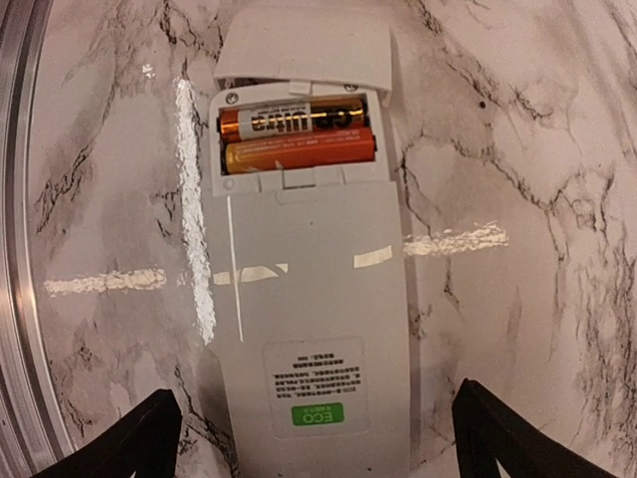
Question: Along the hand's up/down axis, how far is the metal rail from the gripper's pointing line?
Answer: 3.2 cm up

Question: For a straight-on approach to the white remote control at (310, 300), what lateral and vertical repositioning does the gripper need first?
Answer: 0.2 cm left, then 3.2 cm up

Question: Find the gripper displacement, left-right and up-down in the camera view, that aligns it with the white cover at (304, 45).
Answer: 0.4 cm left, then 9.8 cm up

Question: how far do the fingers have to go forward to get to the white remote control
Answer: approximately 1.3 cm

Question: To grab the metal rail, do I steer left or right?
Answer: left

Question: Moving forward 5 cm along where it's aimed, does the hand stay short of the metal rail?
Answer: no

